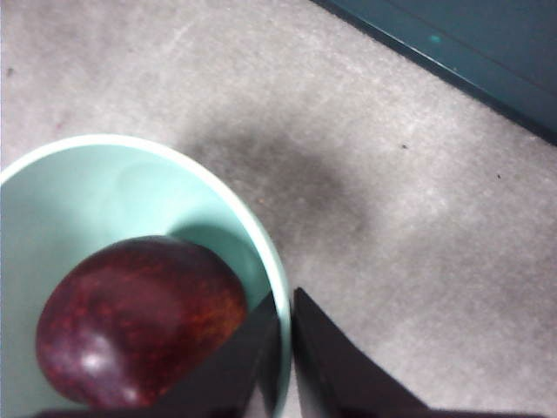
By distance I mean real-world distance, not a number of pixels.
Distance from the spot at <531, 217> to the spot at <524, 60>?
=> I get 5.4 cm.
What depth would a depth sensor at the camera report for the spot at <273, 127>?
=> 16.3 cm, roughly.
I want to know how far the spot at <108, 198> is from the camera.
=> About 14.8 cm from the camera.
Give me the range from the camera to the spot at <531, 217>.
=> Around 13.7 cm.
